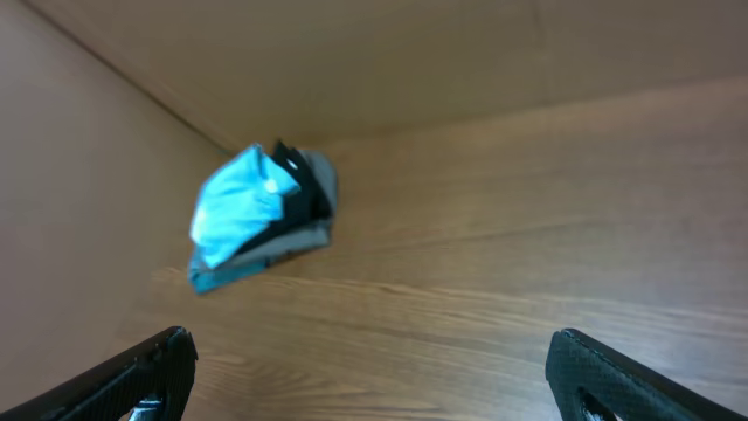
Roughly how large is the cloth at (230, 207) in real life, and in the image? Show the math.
Actual size: about 23.2 cm
Edges: (191, 237), (284, 169)
Apparent size = sqrt((284 - 191)^2 + (237 - 169)^2) = 115 px
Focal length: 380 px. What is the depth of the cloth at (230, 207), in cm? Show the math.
Depth = focal length * actual size / apparent size = 380 * 23.2 / 115 = 76.7 cm
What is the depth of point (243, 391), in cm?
63.9
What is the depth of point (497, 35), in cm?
61.5
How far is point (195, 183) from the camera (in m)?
1.105
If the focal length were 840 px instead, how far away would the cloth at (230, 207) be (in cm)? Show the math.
Depth = focal length * actual size / apparent size = 840 * 23.2 / 115 = 169.5 cm
